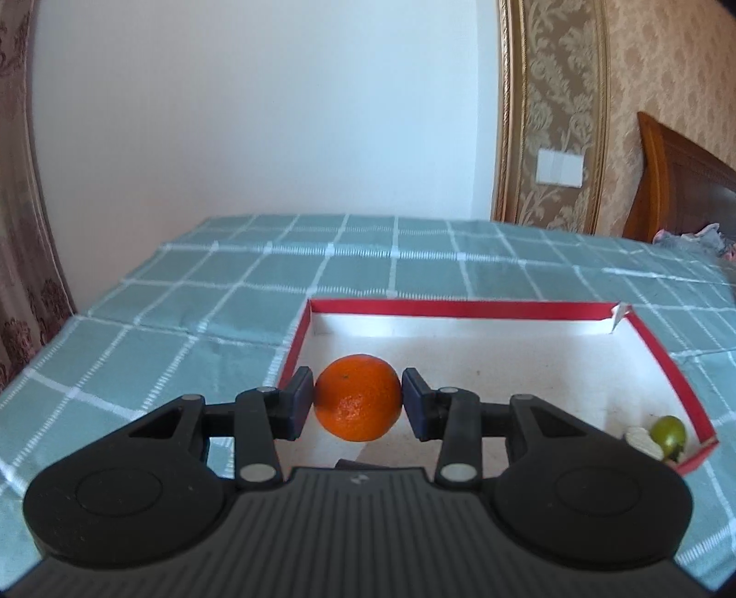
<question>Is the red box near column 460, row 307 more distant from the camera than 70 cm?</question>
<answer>No</answer>
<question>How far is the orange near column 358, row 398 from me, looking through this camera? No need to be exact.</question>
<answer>13 cm</answer>
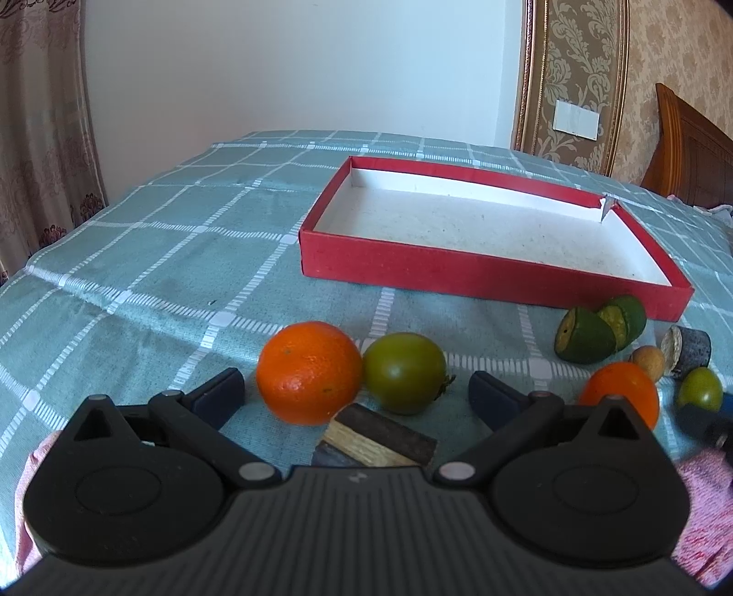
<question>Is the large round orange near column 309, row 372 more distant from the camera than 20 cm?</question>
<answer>No</answer>
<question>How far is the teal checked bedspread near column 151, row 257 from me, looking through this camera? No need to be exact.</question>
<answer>24 cm</answer>
